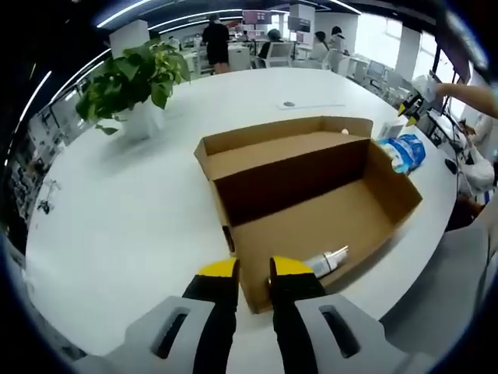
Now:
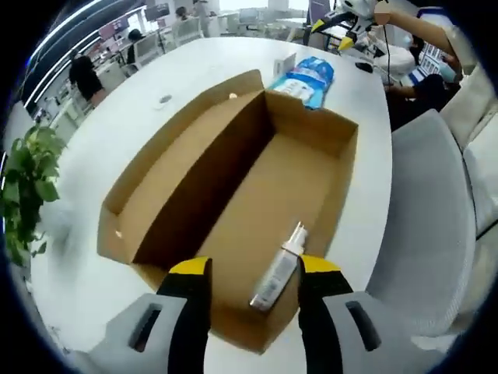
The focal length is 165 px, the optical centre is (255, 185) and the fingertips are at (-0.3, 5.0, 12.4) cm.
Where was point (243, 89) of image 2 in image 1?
[355, 130]
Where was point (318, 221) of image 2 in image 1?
[359, 254]
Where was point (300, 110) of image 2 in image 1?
[388, 167]
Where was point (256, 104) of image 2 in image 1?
[360, 144]
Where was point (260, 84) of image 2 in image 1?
[368, 133]
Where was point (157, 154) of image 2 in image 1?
[266, 138]
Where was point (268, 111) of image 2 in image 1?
[365, 156]
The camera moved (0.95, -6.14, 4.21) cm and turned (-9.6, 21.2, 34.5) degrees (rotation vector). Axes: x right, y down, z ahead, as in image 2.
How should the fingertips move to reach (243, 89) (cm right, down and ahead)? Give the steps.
Match in image 1: (355, 130)
Lens distortion: too large to triangulate
Depth by eye ≈ 24.9 cm
Right of the camera ≈ -1.9 cm
Down from the camera ≈ -16.6 cm
From the fingertips = (right, down, depth) - fingertips = (-1.9, -16.6, 24.9) - (-0.3, 5.0, 12.4) = (-1.6, -21.6, 12.5) cm
Between the fingers? no
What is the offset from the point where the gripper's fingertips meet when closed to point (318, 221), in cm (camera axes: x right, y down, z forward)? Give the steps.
Match in image 1: (359, 254)
Lens distortion: significant, but it mostly cancels in the depth
With the camera's turn undone = (359, 254) rotated by (9.6, -21.2, -34.5) degrees = (297, 175)
Disparity in y = 175 - 221 = -46 px
Pixels from centre = 175 - 185 = -10 px
Depth = (focal length · move down - pixels from centre · move ahead) / disparity = (165 · (-6.14) - (-10) · 4.21) / (-46) = (-1013.1 - (-42.1)) / (-46) = -971 / (-46) = 21.1 cm
Right of the camera ≈ 8.7 cm
Down from the camera ≈ 4.9 cm
From the fingertips = (right, down, depth) - fingertips = (8.7, 4.9, 21.1) - (-0.3, 5.0, 12.4) = (9.0, -0.1, 8.7) cm
Between the fingers? no
